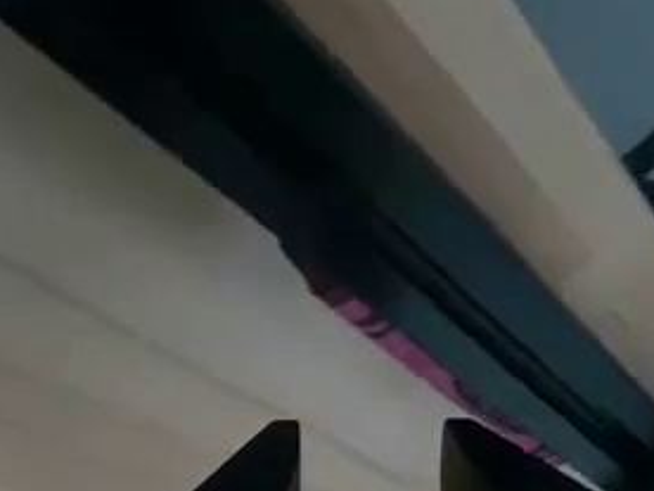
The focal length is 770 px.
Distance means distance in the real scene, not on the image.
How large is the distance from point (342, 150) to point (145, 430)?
73mm

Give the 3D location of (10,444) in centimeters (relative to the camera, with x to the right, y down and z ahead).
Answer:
(-5.8, 3.6, 13.6)

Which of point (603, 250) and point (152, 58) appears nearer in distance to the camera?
point (152, 58)

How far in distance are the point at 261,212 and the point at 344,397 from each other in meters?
0.063

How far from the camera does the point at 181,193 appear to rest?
4.65 inches

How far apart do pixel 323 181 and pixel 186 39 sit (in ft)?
0.085

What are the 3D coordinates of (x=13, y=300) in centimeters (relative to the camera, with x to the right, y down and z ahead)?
(-5.0, 0.9, 12.0)

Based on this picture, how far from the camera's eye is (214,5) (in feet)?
0.281

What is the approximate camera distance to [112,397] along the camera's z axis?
0.448 ft

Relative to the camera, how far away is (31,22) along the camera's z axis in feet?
0.268

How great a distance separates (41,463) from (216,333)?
43 mm

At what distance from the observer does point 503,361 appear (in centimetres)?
13.3

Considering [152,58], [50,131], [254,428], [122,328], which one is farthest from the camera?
[254,428]

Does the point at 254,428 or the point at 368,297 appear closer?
the point at 368,297

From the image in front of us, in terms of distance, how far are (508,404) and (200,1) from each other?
0.091m

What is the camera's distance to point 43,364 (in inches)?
5.05

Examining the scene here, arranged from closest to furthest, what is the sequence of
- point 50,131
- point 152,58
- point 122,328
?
point 152,58 < point 50,131 < point 122,328

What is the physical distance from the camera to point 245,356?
14.0 cm

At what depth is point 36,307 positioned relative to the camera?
12.2cm

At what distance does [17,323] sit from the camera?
0.122 meters

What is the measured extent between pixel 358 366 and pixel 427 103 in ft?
0.198

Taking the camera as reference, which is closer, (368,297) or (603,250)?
(368,297)

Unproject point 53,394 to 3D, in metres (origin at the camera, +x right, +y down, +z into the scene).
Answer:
(-0.048, 0.026, 0.132)
